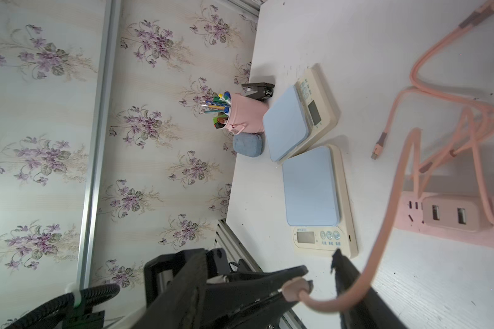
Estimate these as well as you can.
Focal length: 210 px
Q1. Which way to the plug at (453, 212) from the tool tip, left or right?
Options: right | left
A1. right

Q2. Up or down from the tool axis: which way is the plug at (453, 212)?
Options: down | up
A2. down

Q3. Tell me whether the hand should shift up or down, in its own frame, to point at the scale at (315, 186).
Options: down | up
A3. down

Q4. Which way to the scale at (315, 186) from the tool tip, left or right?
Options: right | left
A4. right

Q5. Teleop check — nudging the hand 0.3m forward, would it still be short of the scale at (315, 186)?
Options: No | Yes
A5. No

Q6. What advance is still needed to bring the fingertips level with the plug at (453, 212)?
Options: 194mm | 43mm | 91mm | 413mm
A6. 91mm

